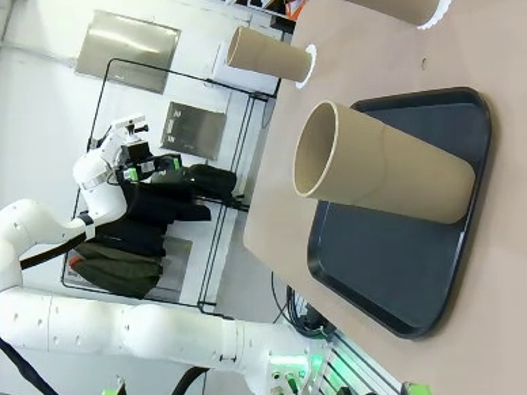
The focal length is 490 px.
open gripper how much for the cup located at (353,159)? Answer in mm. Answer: Best guess: 73 mm.
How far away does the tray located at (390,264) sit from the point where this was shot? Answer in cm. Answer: The camera is 55.3 cm from the tray located at (390,264).
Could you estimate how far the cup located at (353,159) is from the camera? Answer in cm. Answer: About 38.1 cm from the camera.
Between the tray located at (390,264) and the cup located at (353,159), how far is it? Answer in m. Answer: It comes to 0.207 m.
